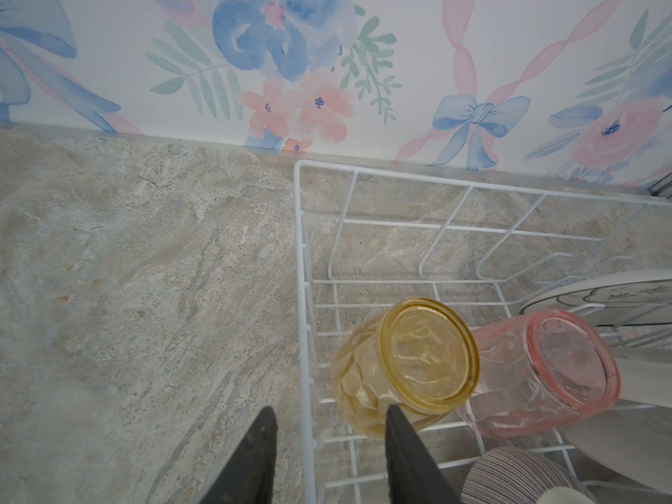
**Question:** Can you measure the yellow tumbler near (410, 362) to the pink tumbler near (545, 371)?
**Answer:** 90 millimeters.

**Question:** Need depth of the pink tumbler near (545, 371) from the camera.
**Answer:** 178 millimeters.

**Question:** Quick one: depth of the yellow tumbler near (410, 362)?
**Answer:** 163 millimeters.

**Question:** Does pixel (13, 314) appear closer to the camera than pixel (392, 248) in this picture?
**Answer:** Yes.

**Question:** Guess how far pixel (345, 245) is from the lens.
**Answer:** 335 millimeters.

